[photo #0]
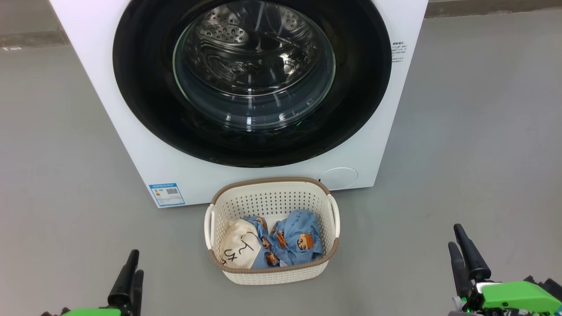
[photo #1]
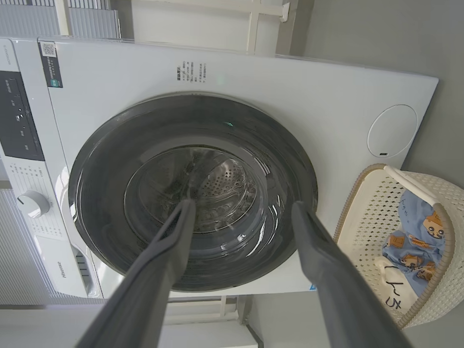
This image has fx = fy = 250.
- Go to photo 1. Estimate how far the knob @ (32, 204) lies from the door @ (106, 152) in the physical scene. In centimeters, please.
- 20.6 centimetres
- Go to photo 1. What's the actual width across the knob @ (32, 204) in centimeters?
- 5.1 centimetres
